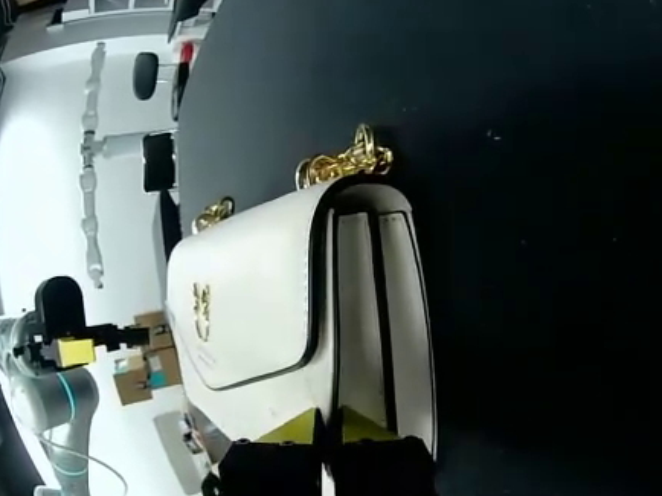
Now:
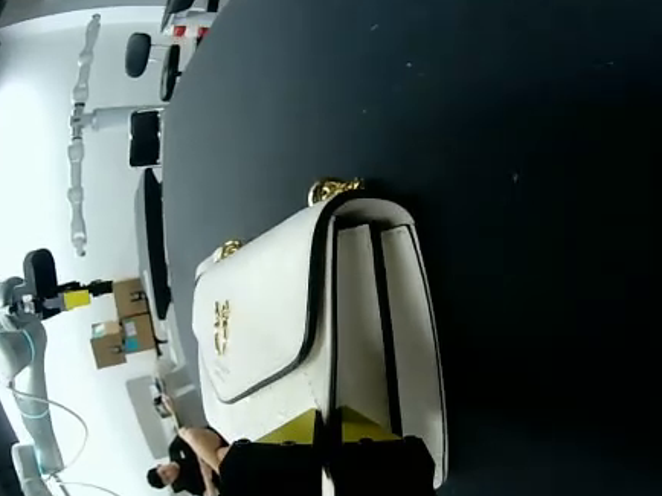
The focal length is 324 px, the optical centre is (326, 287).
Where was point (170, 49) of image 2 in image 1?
[178, 68]
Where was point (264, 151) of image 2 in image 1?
[347, 40]
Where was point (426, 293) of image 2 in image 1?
moved
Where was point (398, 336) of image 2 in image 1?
moved
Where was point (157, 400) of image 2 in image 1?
[187, 436]
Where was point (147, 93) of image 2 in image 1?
[158, 117]
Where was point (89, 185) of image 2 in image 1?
[103, 214]
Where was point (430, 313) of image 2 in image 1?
moved
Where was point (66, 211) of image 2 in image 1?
[81, 243]
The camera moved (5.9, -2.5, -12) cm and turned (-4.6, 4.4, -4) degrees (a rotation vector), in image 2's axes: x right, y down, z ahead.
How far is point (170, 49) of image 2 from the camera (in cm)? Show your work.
In image 1: (178, 68)
Lens distortion: too large to triangulate
Estimated depth ≈ 113.7 cm
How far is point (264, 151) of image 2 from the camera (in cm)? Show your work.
In image 1: (347, 40)
Lens distortion: too large to triangulate
Estimated depth ≈ 23.7 cm
